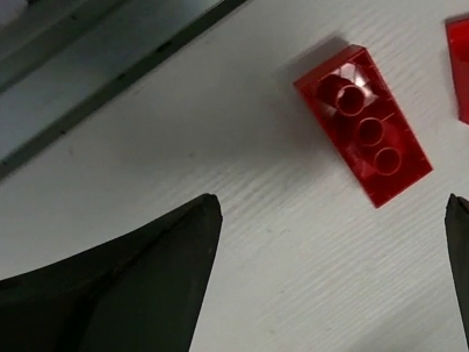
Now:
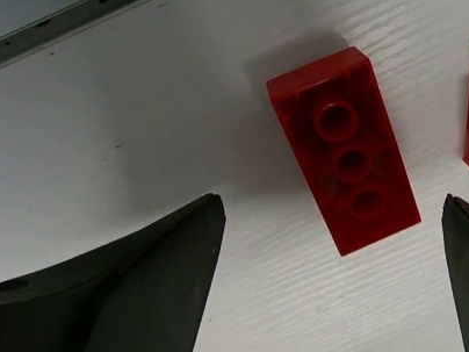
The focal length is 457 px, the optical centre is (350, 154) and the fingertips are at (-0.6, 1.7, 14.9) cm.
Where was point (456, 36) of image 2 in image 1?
[430, 22]
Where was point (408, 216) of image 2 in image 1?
[422, 167]
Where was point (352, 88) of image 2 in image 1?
[358, 72]
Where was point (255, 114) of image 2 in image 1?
[289, 110]
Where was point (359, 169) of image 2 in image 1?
[376, 135]
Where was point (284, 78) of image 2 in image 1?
[306, 77]
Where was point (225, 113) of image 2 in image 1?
[267, 113]
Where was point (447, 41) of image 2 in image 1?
[423, 27]
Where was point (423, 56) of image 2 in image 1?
[407, 42]
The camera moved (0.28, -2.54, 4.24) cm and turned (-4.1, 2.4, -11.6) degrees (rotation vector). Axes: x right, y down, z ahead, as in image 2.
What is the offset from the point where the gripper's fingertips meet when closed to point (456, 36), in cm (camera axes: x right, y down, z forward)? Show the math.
Same point in image 1: (430, 22)
Lens distortion: small
Without the rotation = (430, 22) rotated by (4.1, -2.4, 11.6) degrees = (441, 4)
Parallax in y = 4 − 36 = -32 px
Pixels from centre = 4 − 154 = -150 px
Depth = (focal length × move down − pixels from centre × move ahead) / parallax = (457 × (-2.54) − (-150) × 4.24) / (-32) = (-1160.78 − (-636)) / (-32) = -524.78 / (-32) = 16.4 cm
Right of the camera = (x − centre x) × depth / focal length = (456 − 350) × 16.4 / 457 = 3.8 cm
Down from the camera = (y − centre y) × depth / focal length = (36 − 154) × 16.4 / 457 = -4.2 cm
From the fingertips = (right, down, depth) − fingertips = (3.8, -4.2, 16.4) − (-0.6, 1.7, 14.9) = (4.4, -5.9, 1.5) cm
Would the fingertips close on that exact spot? no
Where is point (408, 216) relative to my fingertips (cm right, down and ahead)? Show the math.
Same point in image 1: (422, 167)
Lens distortion: small
Without the rotation = (422, 167) rotated by (4.1, -2.4, 11.6) degrees = (402, 147)
Parallax in y = 147 − 216 = -69 px
Pixels from centre = 147 − 154 = -7 px
Depth = (focal length × move down − pixels from centre × move ahead) / parallax = (457 × (-2.54) − (-7) × 4.24) / (-69) = (-1160.78 − (-29.68)) / (-69) = -1131.1 / (-69) = 16.4 cm
Right of the camera = (x − centre x) × depth / focal length = (408 − 350) × 16.4 / 457 = 2.1 cm
Down from the camera = (y − centre y) × depth / focal length = (216 − 154) × 16.4 / 457 = 2.2 cm
From the fingertips = (right, down, depth) − fingertips = (2.1, 2.2, 16.4) − (-0.6, 1.7, 14.9) = (2.7, 0.5, 1.5) cm
Would the fingertips close on that exact spot? maybe
